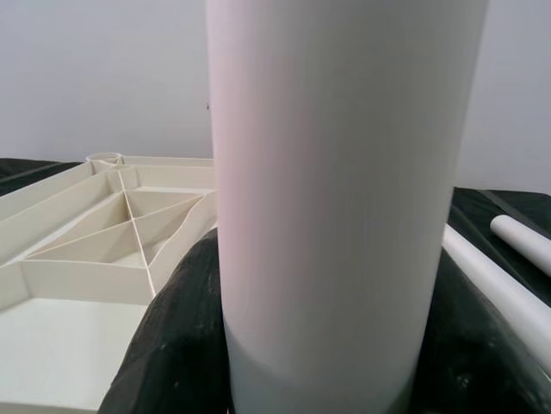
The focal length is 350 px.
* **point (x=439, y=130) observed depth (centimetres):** 6
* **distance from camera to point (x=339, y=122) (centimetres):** 6
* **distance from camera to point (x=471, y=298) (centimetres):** 6
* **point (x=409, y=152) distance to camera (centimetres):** 6
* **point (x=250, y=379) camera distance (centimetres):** 6
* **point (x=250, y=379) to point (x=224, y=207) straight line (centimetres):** 3
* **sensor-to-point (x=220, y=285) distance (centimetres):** 6
